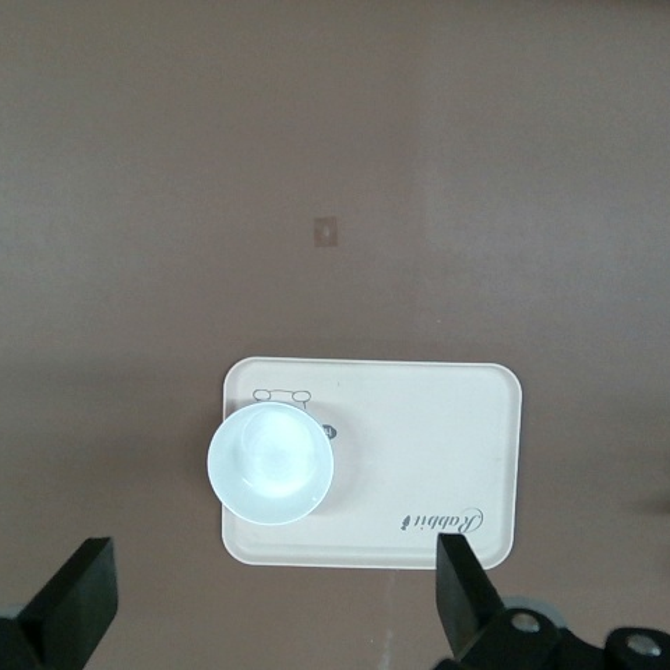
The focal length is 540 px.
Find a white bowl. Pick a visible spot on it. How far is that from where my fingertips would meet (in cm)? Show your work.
Where the fingertips would meet: pixel (278, 545), depth ≈ 16.4 cm
White bowl: pixel (270, 465), depth ≈ 55.1 cm
Ahead = object depth − fingertip depth = 55.1 − 16.4 = 38.7 cm
Right of the fingertips ≈ -3.3 cm
Down from the fingertips ≈ 6.5 cm
Straight-line distance = √(ahead² + right² + down²) = √(38.7² + (-3.3)² + 6.5²) = 39.4 cm
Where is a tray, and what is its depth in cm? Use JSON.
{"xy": [448, 434], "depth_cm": 56.3}
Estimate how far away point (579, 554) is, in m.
0.575
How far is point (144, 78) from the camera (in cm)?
53.8
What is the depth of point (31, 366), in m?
0.562
